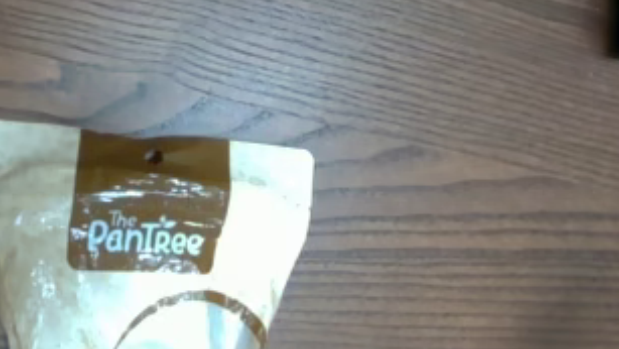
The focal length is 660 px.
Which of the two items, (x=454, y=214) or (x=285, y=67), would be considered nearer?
(x=285, y=67)

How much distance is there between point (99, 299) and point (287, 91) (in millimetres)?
133

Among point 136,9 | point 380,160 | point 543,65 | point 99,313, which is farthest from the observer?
point 543,65

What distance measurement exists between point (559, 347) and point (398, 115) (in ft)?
0.55

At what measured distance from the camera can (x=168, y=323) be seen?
28.8 centimetres

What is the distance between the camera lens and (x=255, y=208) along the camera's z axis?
1.000ft

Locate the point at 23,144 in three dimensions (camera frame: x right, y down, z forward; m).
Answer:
(-0.126, -0.013, 0.273)

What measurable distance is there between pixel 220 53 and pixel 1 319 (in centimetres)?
15.5

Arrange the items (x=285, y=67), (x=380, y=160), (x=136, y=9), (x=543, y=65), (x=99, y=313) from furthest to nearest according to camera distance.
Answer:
1. (x=543, y=65)
2. (x=380, y=160)
3. (x=285, y=67)
4. (x=136, y=9)
5. (x=99, y=313)

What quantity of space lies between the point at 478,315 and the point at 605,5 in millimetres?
184

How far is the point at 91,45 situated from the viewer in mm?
287

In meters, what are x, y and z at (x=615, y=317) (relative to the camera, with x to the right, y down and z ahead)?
(0.174, 0.082, 0.407)

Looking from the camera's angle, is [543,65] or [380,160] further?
[543,65]

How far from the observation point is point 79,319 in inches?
10.50

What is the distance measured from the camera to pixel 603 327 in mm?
405

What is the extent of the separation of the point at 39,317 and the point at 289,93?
156mm

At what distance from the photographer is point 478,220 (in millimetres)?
369

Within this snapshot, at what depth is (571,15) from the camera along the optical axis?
37.9 cm

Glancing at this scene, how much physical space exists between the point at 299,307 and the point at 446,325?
85 millimetres

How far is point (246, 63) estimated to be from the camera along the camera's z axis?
0.31m

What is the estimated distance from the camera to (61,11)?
281 mm

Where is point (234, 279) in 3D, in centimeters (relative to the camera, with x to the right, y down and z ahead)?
(-3.5, 4.9, 30.5)

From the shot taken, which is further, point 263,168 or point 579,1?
point 579,1
